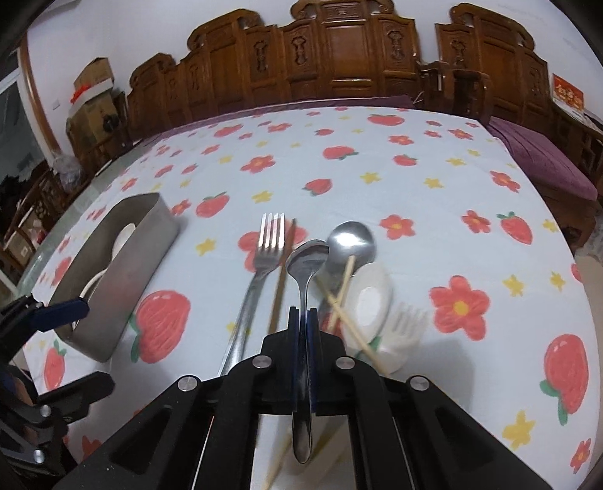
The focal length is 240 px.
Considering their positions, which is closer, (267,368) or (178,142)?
(267,368)

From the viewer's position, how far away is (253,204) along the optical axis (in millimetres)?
282

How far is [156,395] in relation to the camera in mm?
138

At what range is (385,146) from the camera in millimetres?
339

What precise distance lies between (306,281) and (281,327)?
0.054 m

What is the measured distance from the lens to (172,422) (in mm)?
44

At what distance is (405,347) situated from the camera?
140 mm

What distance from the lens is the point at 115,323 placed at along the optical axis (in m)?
0.176

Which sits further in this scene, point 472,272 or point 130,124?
point 130,124

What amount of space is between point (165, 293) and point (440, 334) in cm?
25.0

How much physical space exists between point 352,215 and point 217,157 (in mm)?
314

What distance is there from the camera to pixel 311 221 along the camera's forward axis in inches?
9.55

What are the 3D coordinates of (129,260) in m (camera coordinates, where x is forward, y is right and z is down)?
(0.198, -0.177, 0.014)

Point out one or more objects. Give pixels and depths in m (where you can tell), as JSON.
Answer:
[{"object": "larger metal spoon", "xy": [350, 242], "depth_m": 0.190}, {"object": "brown chopstick", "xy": [283, 278]}, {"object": "white fork", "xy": [405, 325], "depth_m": 0.152}, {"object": "small metal spoon", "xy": [307, 259], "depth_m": 0.149}, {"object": "purple cushioned bench", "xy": [544, 159]}, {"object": "metal fork", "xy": [262, 259], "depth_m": 0.218}]

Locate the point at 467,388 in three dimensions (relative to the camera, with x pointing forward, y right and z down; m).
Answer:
(0.108, 0.112, 0.094)

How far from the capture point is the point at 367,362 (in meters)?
0.139

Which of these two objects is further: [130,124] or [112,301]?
[130,124]

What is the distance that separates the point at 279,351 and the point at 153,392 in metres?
0.151
